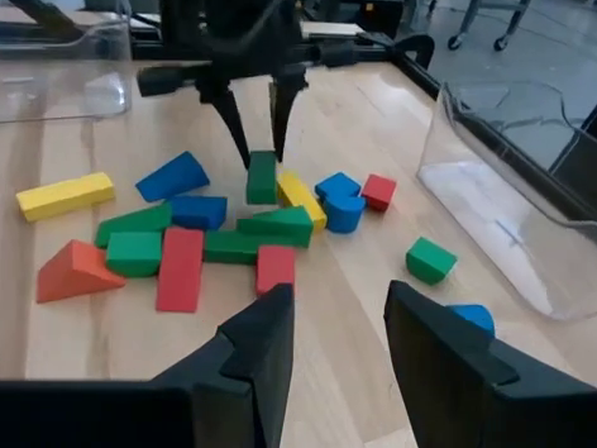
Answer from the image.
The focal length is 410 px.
Identify the one closer to the camera: point (55, 229) or point (588, 93). -> Point (55, 229)
Let me know whether point (337, 122) is farther from the camera than 200 mm. (Y/N) -> Y
Which sits further from the lens, point (430, 42) or point (559, 227)? -> Point (430, 42)
Along the viewing direction, how far away is point (485, 333)? -> About 76 mm
